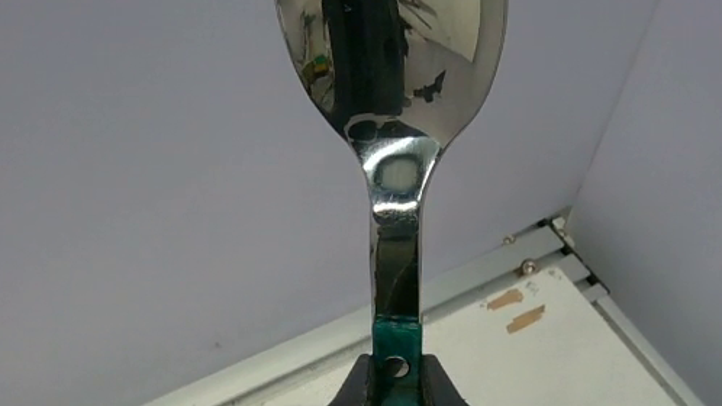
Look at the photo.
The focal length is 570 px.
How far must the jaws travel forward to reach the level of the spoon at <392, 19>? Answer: 0.024 m
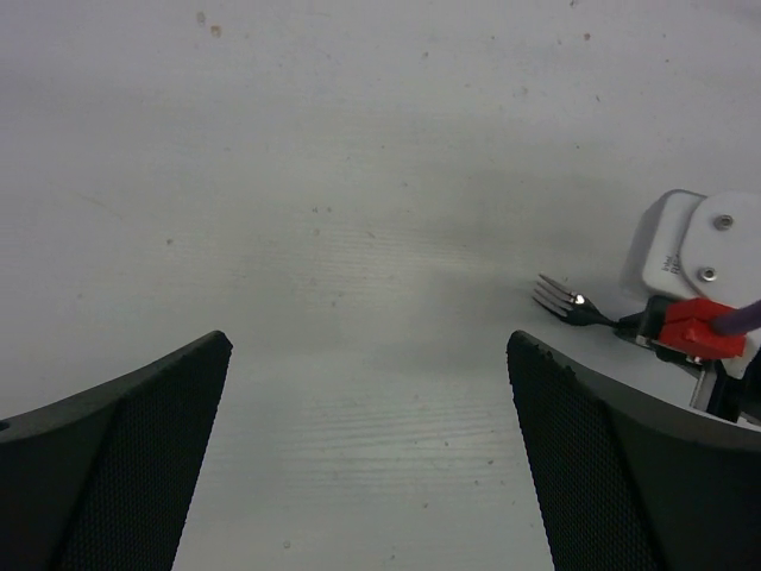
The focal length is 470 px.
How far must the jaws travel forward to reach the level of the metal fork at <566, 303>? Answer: 0.121 m
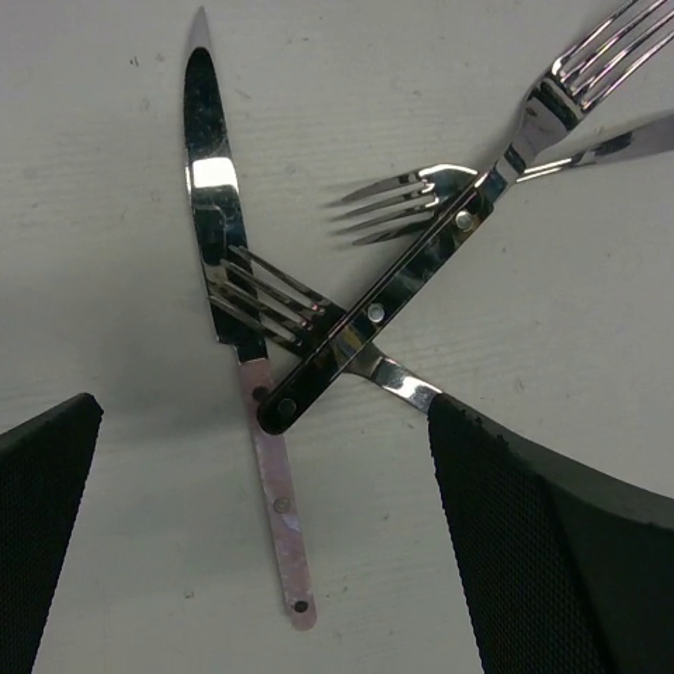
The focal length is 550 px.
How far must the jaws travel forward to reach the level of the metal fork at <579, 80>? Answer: 0.131 m
